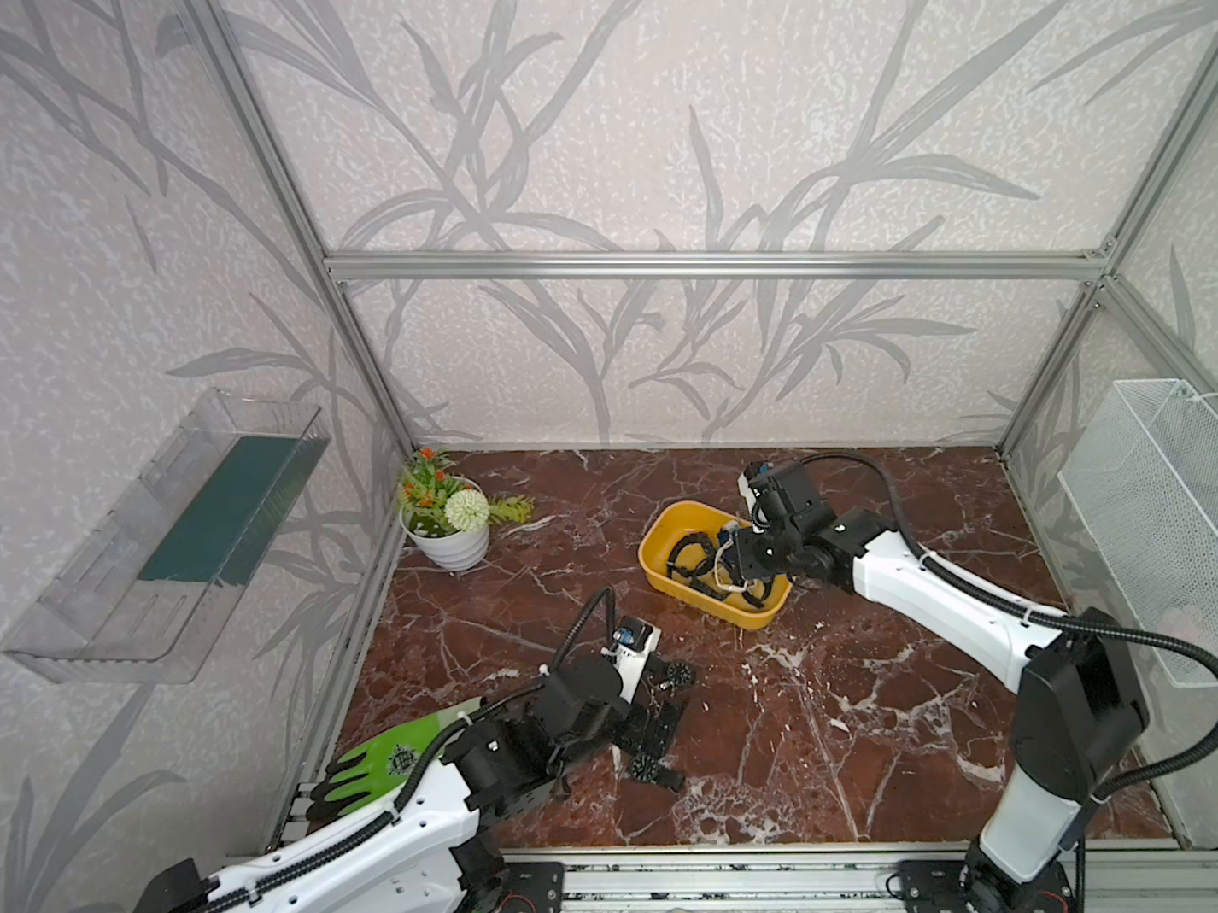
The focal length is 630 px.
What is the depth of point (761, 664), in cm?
94.8
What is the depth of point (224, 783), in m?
0.784
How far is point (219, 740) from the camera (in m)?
0.778
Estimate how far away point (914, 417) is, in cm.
123.2
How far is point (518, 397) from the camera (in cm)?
118.3
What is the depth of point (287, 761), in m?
0.899
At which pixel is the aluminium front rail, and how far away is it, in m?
(497, 895), 0.666 m
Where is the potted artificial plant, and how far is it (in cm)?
(447, 517), 94.0 cm
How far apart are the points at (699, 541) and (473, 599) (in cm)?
38.0
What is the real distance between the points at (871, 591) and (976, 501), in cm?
65.4
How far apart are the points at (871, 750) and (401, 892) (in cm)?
59.3
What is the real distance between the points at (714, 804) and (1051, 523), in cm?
80.1
